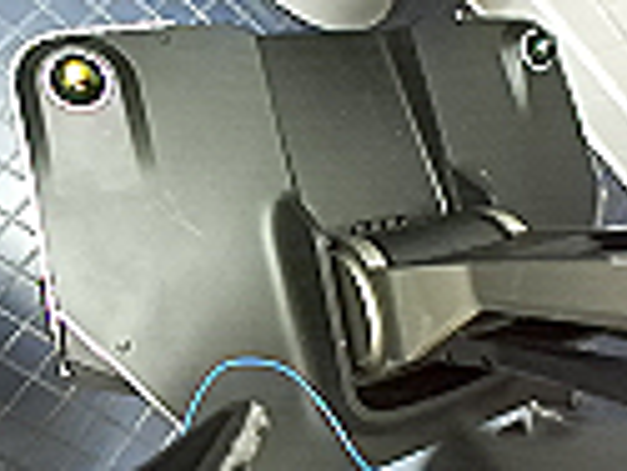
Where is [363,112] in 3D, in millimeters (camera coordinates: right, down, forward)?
(58, -144, 530)

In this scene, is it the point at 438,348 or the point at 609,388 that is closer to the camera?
the point at 609,388

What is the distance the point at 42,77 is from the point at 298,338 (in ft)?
1.03

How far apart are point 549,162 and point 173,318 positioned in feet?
1.62

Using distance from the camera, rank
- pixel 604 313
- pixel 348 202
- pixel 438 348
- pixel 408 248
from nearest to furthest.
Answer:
1. pixel 604 313
2. pixel 438 348
3. pixel 408 248
4. pixel 348 202

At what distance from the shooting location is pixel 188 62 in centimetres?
43.0

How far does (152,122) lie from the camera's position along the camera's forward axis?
40.7 centimetres

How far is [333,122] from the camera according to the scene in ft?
1.68

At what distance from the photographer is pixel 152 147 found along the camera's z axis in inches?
15.88

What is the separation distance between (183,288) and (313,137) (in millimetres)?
219

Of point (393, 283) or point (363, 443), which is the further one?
point (363, 443)

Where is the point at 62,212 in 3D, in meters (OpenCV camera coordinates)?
(-0.208, -0.019, 0.369)

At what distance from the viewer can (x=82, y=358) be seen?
369 mm

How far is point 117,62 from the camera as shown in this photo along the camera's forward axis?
0.41 m

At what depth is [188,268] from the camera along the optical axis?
0.40 metres

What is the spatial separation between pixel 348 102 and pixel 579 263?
1.201 feet

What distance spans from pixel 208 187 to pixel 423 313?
22.4cm

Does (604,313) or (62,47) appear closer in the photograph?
(604,313)

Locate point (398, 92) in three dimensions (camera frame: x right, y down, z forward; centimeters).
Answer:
(10.4, -17.6, 55.7)

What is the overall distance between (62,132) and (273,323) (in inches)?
9.60

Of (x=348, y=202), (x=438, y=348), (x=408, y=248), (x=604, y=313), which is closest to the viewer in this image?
(x=604, y=313)

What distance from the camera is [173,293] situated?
0.39 metres

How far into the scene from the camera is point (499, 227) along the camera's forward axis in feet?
1.35
